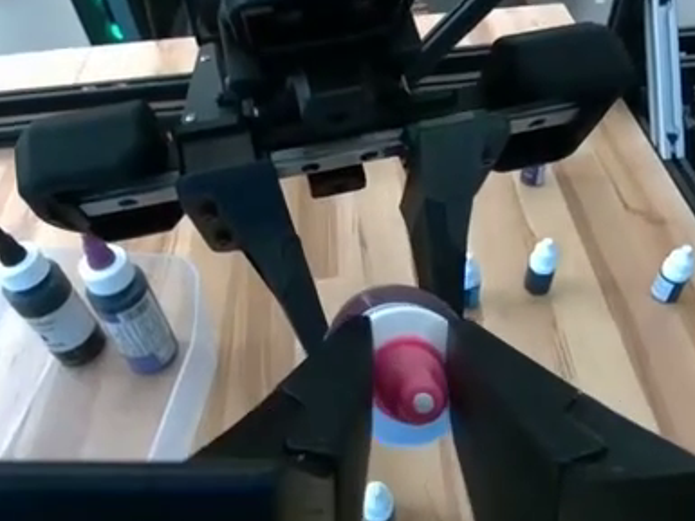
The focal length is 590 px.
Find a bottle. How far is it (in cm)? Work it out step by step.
Location: (38, 292)
Opposite edges: (19, 313), (64, 274)
Apparent size = sqrt((64 - 19)**2 + (313 - 274)**2) = 60 px
Actual size ~ 3.4 cm
Depth = focal length * actual size / apparent size = 590 * 3.4 / 60 = 33.4 cm
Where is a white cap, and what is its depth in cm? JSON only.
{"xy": [379, 496], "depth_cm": 30.2}
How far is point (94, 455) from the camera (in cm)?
36.8
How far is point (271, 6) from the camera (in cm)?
14.5
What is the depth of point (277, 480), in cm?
3.5
